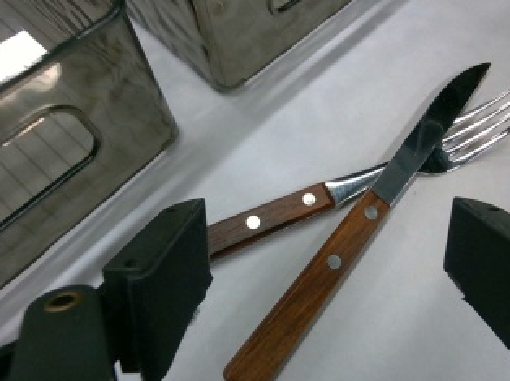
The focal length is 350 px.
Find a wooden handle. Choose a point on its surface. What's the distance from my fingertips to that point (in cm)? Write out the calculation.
Where the fingertips would meet: pixel (332, 215), depth ≈ 11.2 cm
Wooden handle: pixel (263, 221), depth ≈ 15.3 cm
Forward = object depth - fingertip depth = 15.3 - 11.2 = 4.1 cm
Right of the fingertips ≈ -2.6 cm
Down from the fingertips ≈ 0.5 cm
Distance = √(forward² + right² + down²) = √(4.1² + (-2.6)² + 0.5²) = 4.9 cm
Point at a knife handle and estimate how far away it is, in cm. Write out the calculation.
Location: (255, 363)
Edges: (294, 283), (322, 305)
Size in pixels = √((322 - 294)² + (305 - 283)²) = 36 px
Actual size ≈ 1.4 cm
Depth = focal length × actual size / size in pixels = 350 × 1.4 / 36 = 13.6 cm
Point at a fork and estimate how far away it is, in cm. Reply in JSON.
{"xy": [476, 133], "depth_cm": 18.3}
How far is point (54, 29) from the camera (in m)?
0.196
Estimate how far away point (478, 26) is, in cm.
21.2
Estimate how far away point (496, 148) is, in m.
0.181
